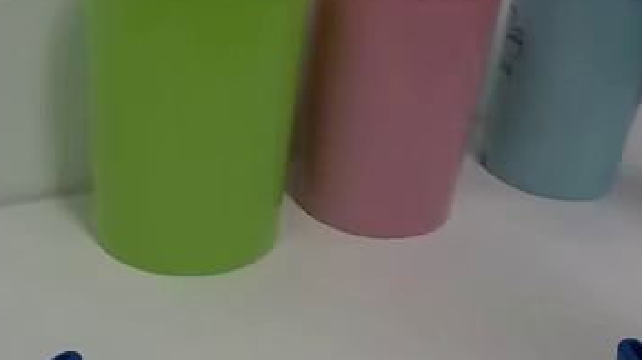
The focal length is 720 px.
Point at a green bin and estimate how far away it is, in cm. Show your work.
Location: (195, 79)
Edge pixels: (93, 105), (293, 105)
Size in pixels = 293 − 93 = 200 px
Actual size ≈ 13.5 cm
Depth = focal length × actual size / size in pixels = 720 × 13.5 / 200 = 48.6 cm
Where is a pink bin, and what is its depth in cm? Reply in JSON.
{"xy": [395, 71], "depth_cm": 53.7}
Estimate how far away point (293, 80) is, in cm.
50.0
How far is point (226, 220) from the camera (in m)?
0.506
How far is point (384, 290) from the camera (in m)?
0.538
